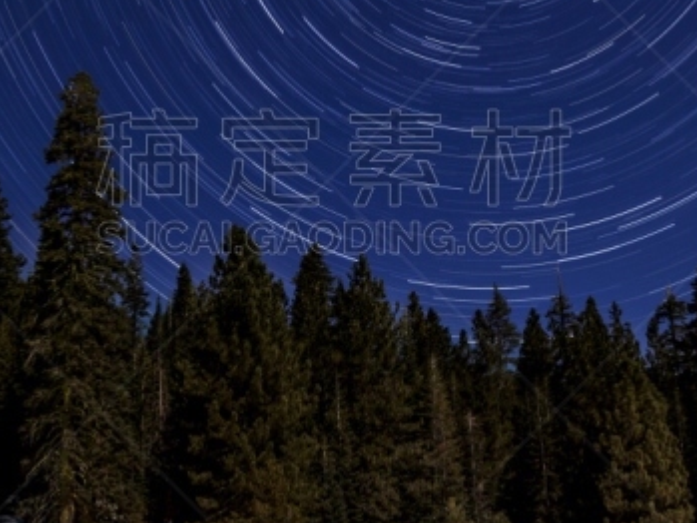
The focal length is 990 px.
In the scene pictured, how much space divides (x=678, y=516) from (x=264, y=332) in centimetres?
2614

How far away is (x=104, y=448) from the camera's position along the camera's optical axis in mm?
41920

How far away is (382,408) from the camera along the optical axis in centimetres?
5861

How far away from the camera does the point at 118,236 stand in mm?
43996

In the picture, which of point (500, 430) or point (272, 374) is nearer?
point (272, 374)

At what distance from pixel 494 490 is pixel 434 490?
9.55 metres

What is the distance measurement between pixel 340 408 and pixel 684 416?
2807 centimetres

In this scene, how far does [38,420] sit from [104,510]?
476 cm

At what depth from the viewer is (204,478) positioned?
153 ft

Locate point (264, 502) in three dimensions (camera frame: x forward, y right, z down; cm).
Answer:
(4527, -379, 1078)

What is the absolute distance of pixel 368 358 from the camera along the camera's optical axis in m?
62.3

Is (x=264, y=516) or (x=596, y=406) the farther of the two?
(x=596, y=406)

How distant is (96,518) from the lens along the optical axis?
41883 mm

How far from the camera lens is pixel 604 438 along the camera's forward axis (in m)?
60.0

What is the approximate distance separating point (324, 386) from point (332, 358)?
1878 mm

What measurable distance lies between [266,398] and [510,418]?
30513 millimetres

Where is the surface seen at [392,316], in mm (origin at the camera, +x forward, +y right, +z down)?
(68106, 2997, 3720)

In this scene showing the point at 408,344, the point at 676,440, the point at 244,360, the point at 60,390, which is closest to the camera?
the point at 60,390

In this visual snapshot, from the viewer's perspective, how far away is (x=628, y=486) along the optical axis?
58.0 m

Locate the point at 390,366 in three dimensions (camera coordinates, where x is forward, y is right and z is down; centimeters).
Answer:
(6368, 266, 664)

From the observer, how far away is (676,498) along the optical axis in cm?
5735

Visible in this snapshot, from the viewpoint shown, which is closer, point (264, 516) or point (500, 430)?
point (264, 516)

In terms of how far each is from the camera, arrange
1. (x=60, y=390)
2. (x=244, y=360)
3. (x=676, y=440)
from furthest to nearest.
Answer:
(x=676, y=440)
(x=244, y=360)
(x=60, y=390)
